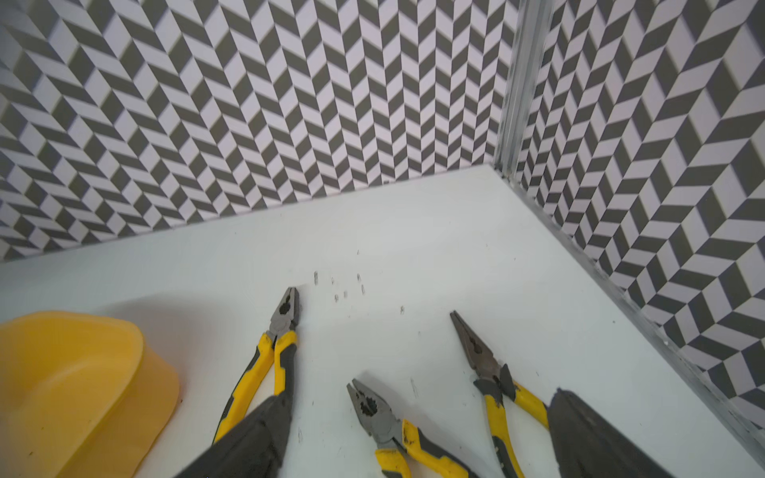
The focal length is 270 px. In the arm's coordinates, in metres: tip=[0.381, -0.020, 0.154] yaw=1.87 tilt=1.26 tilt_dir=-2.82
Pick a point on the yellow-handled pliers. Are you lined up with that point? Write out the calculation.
Yellow-handled pliers: at (495, 382)
Spot straight below the gripper: (414, 477)
Offset right in the picture ≈ 0.073 m
Offset up in the picture ≈ 0.057 m
Picture right, in the arm's axes = (cos(yaw), sin(yaw)) = (cos(1.87), sin(1.87)) = (-0.295, 0.956)
Picture up, in the arm's axes = (-sin(yaw), cos(yaw)) = (-0.956, -0.295)
Move = offset right × picture right + offset up × picture up = 0.073 × (-0.295, 0.956) + 0.057 × (-0.956, -0.295) = (-0.076, 0.053) m
Target = tip + move = (0.381, -0.020) + (-0.076, 0.053) = (0.305, 0.033) m
Length of the move = √((-0.076)² + 0.053²) = 0.093 m
Lined up (within 0.02 m)? 0.093 ≥ 0.02, so no
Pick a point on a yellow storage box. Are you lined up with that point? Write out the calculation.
Yellow storage box: at (89, 390)
Spot straight below the gripper: (414, 477)
Offset right in the picture ≈ -0.307 m
Offset up in the picture ≈ 0.059 m
Picture right, in the arm's axes = (cos(yaw), sin(yaw)) = (cos(1.87), sin(1.87)) = (-0.295, 0.956)
Picture up, in the arm's axes = (-sin(yaw), cos(yaw)) = (-0.956, -0.295)
Move = offset right × picture right + offset up × picture up = -0.307 × (-0.295, 0.956) + 0.059 × (-0.956, -0.295) = (0.034, -0.311) m
Target = tip + move = (0.381, -0.020) + (0.034, -0.311) = (0.415, -0.331) m
Length of the move = √(0.034² + (-0.311)²) = 0.313 m
Lined up (within 0.02 m)? 0.313 ≥ 0.02, so no
